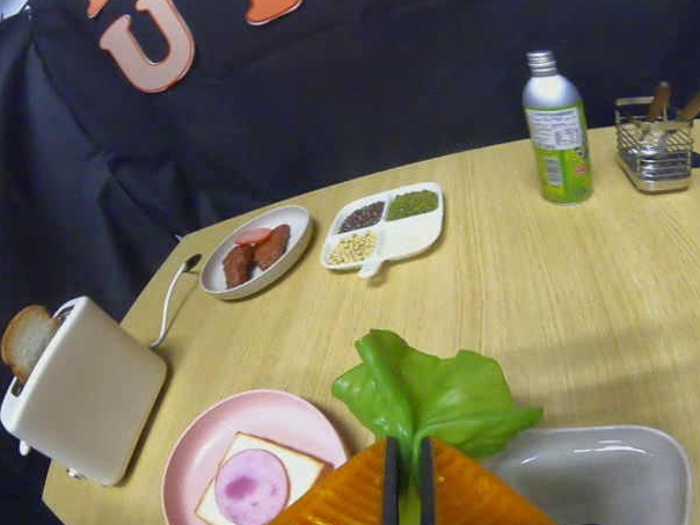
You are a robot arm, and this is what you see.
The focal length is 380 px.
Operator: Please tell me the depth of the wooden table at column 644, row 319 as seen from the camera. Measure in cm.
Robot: 22.9 cm
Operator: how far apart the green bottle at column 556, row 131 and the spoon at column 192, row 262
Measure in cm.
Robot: 64.0 cm
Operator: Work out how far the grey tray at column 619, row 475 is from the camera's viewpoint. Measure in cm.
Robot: 14.3 cm
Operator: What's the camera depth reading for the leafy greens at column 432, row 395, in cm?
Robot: 15.2 cm
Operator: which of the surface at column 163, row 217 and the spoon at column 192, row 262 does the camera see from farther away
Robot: the surface at column 163, row 217
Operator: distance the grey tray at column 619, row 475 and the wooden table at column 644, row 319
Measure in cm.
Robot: 14.8 cm
